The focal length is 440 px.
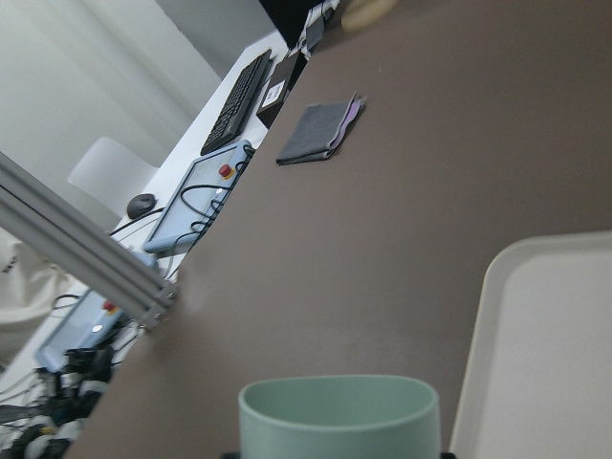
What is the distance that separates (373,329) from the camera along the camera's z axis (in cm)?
40.5

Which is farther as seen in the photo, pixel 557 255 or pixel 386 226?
pixel 386 226

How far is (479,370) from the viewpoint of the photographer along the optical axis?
12.51 inches

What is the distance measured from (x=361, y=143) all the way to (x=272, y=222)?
0.17 metres

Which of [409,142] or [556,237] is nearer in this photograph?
[556,237]

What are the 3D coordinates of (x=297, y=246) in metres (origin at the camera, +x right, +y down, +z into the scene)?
(-0.011, 0.018, 0.555)

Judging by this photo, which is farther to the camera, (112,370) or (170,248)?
(170,248)

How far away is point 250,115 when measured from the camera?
49.83 inches

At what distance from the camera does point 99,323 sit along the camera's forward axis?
0.91 metres

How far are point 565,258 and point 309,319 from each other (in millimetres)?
240

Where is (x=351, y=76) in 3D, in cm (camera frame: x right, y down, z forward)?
(7.9, -27.2, 78.0)

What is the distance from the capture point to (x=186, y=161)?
1354 mm

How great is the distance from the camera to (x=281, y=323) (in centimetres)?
48.1

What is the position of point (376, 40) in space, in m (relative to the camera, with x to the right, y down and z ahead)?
(0.127, -0.350, 0.812)

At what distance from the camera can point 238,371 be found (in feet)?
1.54

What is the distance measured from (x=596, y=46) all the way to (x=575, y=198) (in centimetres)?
21.2

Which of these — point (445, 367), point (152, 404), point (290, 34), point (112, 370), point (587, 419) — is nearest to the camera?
point (587, 419)

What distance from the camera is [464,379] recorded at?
32.7 centimetres

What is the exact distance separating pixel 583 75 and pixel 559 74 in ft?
0.09

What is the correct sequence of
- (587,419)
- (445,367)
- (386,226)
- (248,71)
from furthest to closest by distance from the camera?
(248,71) → (386,226) → (445,367) → (587,419)

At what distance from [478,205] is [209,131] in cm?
111.0

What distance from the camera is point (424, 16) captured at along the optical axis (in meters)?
0.75

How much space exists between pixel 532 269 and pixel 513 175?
0.374ft
